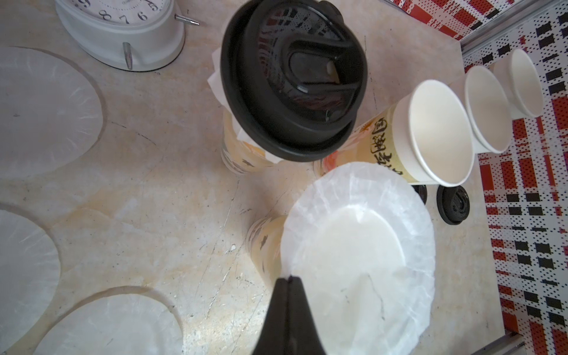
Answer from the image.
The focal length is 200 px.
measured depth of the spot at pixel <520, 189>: 50.0 cm.
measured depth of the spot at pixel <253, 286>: 25.3 cm.
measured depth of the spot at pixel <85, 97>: 20.7 cm.
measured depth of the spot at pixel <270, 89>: 9.1 cm.
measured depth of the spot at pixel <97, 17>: 19.0 cm.
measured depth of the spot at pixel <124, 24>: 19.7 cm.
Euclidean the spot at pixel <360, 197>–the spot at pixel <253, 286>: 20.7 cm.
